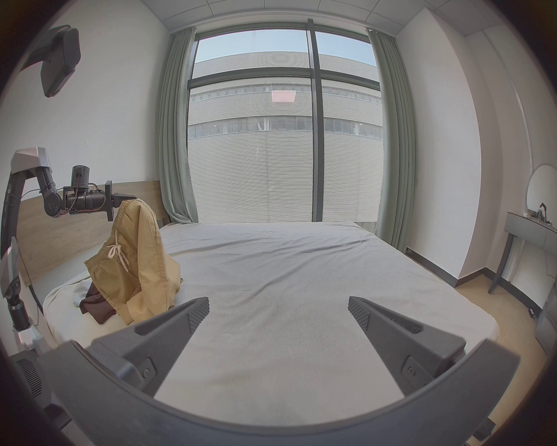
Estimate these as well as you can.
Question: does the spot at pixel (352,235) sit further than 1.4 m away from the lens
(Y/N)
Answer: N

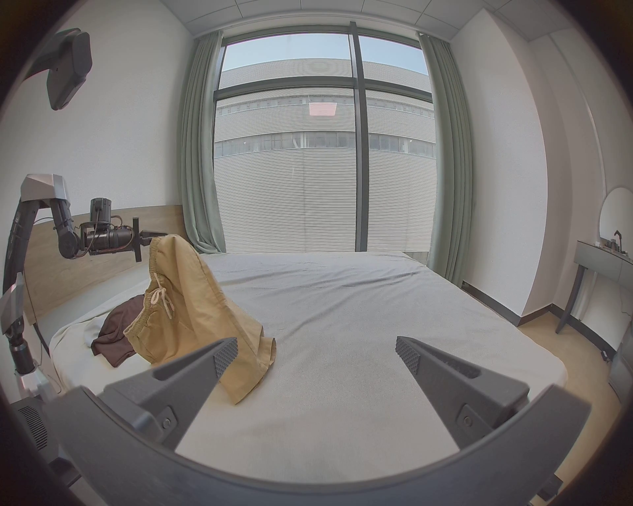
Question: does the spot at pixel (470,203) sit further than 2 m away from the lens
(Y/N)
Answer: N

